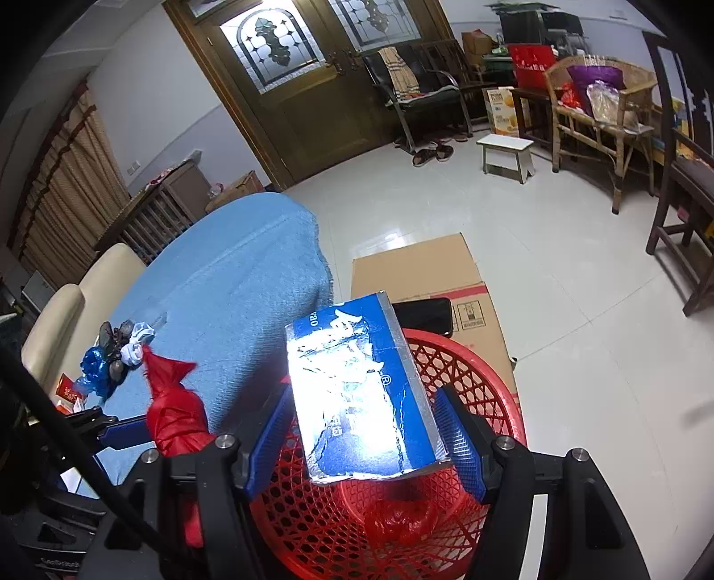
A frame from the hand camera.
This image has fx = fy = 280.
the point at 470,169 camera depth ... 1.48 m
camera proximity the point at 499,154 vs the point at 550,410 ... the point at 550,410
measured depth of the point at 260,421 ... 0.08 m
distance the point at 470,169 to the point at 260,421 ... 1.85 m
